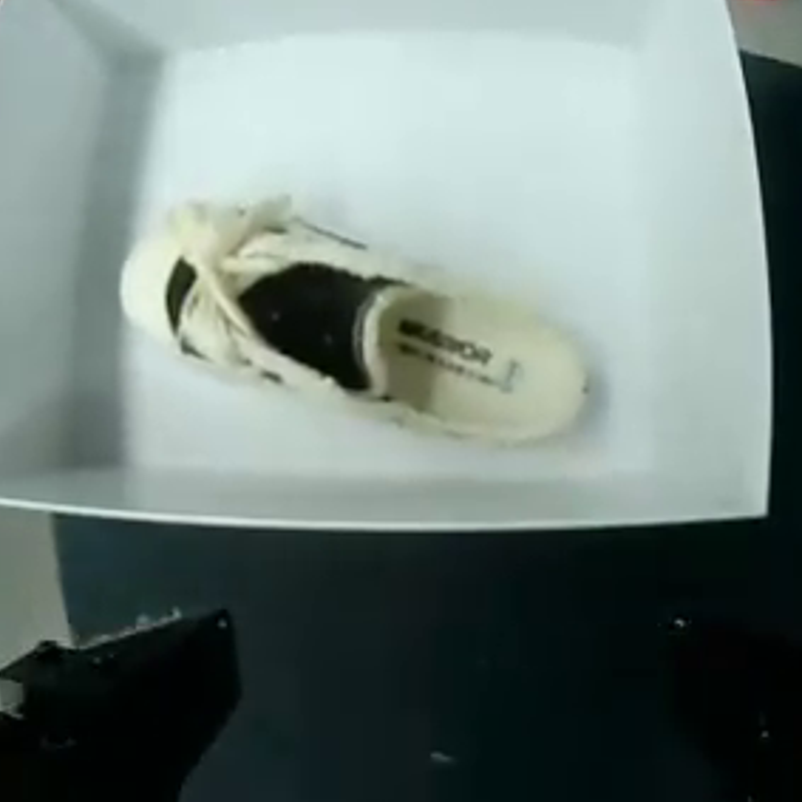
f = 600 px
Not the length, the width: how wide is the shoe?
1) 22 millimetres
2) 69 millimetres
3) 39 millimetres
4) 12 millimetres
=> 2
Let me check the distance from the shoe at (264,296) to the white box at (477,77).
1) 201 millimetres
2) 368 millimetres
=> 1
Who's closer to the camera, the shoe or the white box at (477,77)?
1) the shoe
2) the white box
=> 1
